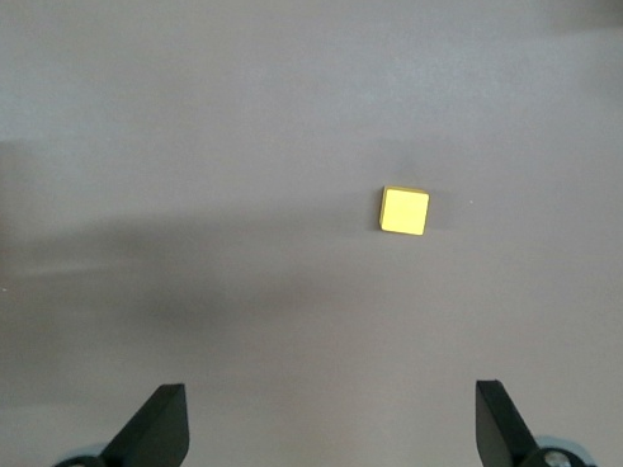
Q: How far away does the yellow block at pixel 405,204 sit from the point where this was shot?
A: 22.9 inches
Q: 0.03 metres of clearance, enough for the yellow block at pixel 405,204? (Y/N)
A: N
